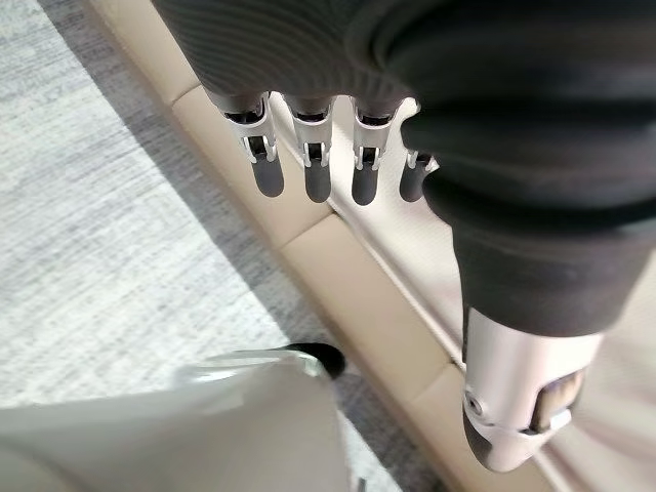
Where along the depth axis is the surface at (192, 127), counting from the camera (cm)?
40.1 cm
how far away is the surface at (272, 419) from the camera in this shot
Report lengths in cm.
16.3 cm
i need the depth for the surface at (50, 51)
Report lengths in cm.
59.9 cm
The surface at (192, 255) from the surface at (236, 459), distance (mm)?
484 mm
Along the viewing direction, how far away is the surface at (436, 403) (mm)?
358 mm
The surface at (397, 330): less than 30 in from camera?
yes
